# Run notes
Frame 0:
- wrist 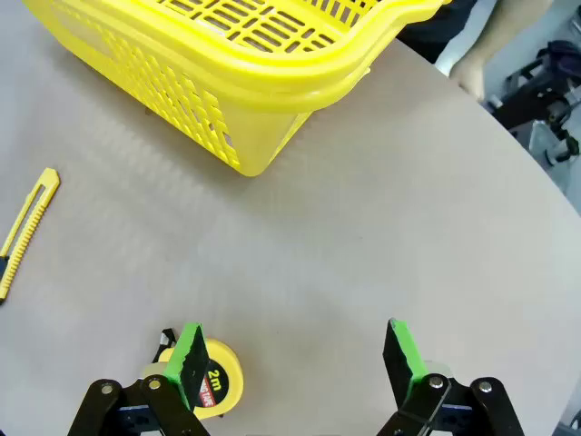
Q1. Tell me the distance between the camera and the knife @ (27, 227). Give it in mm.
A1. 222 mm

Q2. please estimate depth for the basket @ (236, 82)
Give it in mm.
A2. 77 mm

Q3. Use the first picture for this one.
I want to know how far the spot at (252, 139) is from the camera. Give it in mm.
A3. 164 mm

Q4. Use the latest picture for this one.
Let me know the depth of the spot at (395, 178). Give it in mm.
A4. 280 mm

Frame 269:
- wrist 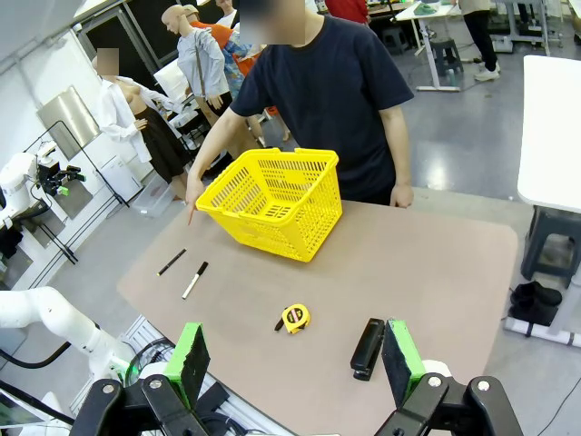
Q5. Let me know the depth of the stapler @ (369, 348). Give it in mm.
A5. 565 mm

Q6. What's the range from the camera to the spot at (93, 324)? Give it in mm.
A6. 909 mm

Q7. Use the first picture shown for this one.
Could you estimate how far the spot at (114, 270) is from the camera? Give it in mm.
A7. 234 mm

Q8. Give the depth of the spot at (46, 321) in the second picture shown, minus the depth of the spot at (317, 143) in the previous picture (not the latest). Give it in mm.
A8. 466 mm

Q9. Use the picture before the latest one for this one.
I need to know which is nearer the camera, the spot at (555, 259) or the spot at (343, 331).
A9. the spot at (343, 331)

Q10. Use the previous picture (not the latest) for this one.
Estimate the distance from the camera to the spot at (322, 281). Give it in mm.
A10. 255 mm

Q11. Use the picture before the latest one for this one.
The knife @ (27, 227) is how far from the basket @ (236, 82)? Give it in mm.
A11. 263 mm

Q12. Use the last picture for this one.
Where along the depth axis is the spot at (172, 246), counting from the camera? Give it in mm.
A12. 1147 mm

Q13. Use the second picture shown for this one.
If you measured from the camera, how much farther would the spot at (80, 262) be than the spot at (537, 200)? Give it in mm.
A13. 2739 mm

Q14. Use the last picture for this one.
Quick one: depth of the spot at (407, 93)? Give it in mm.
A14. 813 mm

